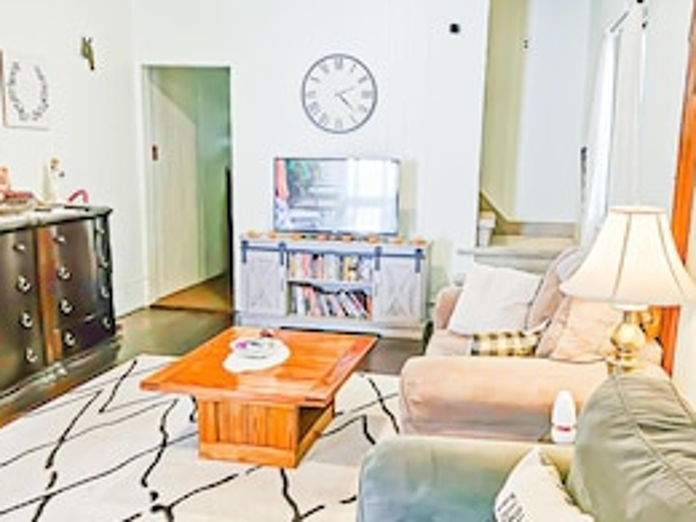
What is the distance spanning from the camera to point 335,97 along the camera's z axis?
220 inches

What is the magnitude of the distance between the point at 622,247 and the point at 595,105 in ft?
9.63

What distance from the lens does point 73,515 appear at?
2.60m

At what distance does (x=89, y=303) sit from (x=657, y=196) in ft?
10.9

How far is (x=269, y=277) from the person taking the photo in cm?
544

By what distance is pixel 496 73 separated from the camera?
18.8 feet

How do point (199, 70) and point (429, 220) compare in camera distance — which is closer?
point (429, 220)

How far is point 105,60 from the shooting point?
5.49 meters

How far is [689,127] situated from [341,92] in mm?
3504

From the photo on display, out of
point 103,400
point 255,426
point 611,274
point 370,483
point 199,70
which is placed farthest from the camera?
point 199,70

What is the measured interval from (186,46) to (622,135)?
3535 millimetres

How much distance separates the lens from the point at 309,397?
9.03ft

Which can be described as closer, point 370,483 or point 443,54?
point 370,483

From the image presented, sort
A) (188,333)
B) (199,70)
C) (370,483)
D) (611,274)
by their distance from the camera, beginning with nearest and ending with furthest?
(370,483) < (611,274) < (188,333) < (199,70)

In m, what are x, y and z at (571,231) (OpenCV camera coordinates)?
(1.80, -0.23, 5.72)

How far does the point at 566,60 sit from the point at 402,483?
4.67m

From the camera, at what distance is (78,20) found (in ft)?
16.9

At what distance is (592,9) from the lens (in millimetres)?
5456

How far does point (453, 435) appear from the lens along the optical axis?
2.32 meters

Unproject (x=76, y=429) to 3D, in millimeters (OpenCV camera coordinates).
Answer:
(-1243, 785, 3381)

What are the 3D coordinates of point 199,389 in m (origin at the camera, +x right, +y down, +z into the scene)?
(-0.57, 0.51, 2.85)

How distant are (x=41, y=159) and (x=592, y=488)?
4325mm
